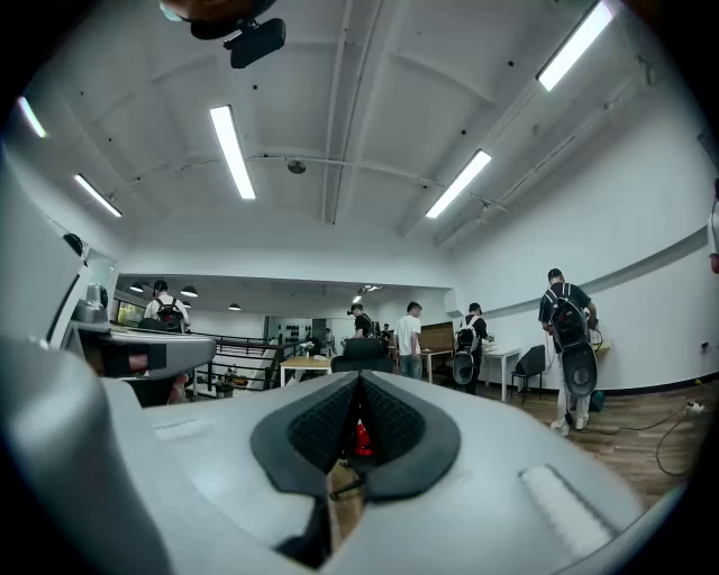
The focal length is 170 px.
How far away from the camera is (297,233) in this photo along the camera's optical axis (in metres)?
3.12

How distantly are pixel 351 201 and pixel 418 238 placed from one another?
178.6 cm

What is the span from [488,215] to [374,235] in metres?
2.28

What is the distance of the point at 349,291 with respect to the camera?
5954mm

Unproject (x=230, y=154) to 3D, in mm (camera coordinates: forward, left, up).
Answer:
(1177, 1288, 1304)

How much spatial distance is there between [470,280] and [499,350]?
155.8cm

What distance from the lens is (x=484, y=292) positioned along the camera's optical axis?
9.416 ft

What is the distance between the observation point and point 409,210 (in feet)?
10.22

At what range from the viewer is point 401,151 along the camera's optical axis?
194.7cm

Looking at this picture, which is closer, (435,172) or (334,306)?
(435,172)

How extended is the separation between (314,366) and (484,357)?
3.24m

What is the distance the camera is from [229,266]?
2655mm

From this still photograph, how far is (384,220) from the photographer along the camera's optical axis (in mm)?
3451

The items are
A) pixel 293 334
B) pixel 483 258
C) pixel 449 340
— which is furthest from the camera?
pixel 293 334

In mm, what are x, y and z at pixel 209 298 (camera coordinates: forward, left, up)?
(4640, 5151, -438)

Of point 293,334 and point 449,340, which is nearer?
point 449,340

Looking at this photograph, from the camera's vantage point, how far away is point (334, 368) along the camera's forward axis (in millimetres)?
1213
